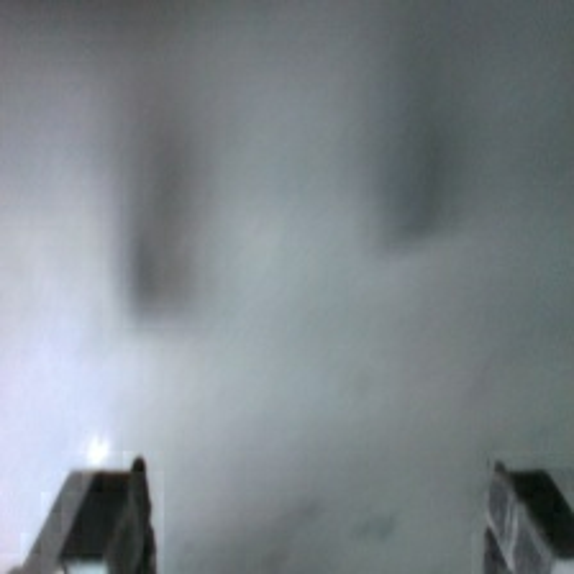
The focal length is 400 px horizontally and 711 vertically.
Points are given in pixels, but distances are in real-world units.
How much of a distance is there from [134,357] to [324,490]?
59 mm

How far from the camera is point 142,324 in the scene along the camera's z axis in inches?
3.60

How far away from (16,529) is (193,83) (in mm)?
84

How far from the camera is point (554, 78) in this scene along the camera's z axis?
8.8cm

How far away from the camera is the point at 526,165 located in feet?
0.311

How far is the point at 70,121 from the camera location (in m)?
0.074

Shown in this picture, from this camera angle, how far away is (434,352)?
109 mm

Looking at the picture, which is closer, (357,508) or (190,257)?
(190,257)

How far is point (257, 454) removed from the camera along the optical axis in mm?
111

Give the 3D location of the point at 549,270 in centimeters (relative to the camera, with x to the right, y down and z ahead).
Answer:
(6.8, -0.2, 10.7)

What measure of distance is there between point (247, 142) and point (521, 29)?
0.058 m

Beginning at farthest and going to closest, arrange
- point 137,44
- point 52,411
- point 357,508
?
point 357,508, point 52,411, point 137,44

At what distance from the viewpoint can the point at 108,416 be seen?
3.87 inches

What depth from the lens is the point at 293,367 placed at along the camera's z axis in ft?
0.338

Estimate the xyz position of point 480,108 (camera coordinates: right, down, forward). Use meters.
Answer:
(0.041, -0.021, 0.088)

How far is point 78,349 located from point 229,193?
1.58 inches

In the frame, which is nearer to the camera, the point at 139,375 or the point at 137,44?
the point at 137,44

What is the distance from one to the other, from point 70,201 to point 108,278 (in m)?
0.012

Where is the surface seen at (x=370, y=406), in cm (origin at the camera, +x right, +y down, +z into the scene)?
(2.2, 1.9, 11.2)

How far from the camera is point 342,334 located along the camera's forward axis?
0.102 m

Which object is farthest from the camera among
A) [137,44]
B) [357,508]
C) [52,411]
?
[357,508]
